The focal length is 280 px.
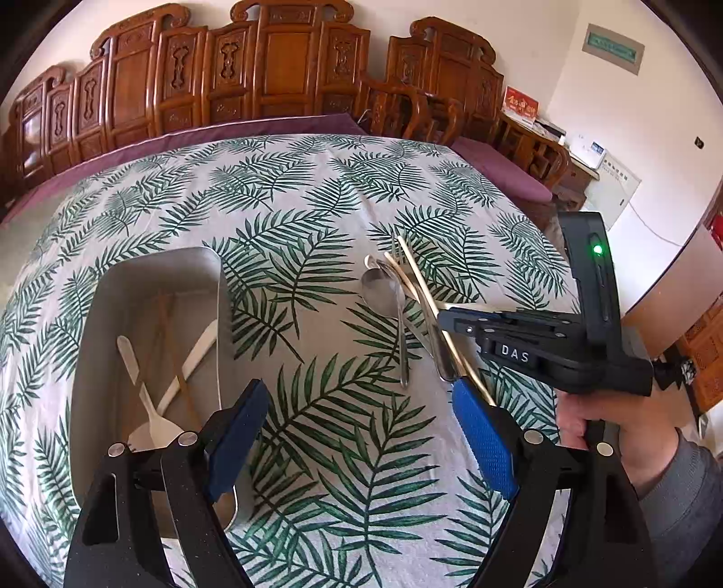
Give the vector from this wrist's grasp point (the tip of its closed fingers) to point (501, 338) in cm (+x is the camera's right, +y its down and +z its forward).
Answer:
(8.5, -1.6, 2.2)

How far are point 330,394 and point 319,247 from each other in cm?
16.0

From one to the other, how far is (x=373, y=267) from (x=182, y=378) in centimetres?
20.8

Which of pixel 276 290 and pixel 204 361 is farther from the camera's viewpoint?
pixel 276 290

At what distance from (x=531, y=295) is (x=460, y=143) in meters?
1.05

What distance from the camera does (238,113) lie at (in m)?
0.86

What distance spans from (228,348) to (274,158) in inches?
15.00

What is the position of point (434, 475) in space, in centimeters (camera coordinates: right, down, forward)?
(5.4, 12.4, 17.5)

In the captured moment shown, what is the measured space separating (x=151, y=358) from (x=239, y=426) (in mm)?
162

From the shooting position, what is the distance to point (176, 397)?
0.17m

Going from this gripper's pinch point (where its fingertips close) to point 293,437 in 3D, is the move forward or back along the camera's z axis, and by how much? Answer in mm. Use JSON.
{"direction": "forward", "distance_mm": 47}

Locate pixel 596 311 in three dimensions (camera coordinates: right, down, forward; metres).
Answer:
(0.132, 0.002, 0.115)

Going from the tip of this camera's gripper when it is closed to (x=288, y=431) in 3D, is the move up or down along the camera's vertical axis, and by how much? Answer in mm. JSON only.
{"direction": "down", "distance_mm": 53}

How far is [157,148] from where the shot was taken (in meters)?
0.67

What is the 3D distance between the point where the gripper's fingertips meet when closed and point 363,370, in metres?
0.09

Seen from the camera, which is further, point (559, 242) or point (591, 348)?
point (559, 242)

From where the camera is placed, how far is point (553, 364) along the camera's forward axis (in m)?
0.13

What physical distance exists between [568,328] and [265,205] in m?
0.35

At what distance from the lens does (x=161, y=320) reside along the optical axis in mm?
204

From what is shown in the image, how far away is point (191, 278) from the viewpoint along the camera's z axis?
0.704ft

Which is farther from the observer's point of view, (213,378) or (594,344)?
(213,378)

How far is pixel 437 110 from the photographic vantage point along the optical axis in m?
0.70

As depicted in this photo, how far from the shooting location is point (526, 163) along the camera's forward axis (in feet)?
3.51

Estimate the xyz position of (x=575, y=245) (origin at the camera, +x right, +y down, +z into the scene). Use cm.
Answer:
(12.0, -3.5, 11.8)

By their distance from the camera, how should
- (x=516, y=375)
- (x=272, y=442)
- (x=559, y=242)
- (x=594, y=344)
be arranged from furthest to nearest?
(x=559, y=242)
(x=516, y=375)
(x=272, y=442)
(x=594, y=344)

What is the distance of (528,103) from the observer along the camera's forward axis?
3.631ft

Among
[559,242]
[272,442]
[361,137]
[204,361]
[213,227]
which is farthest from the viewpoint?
[559,242]
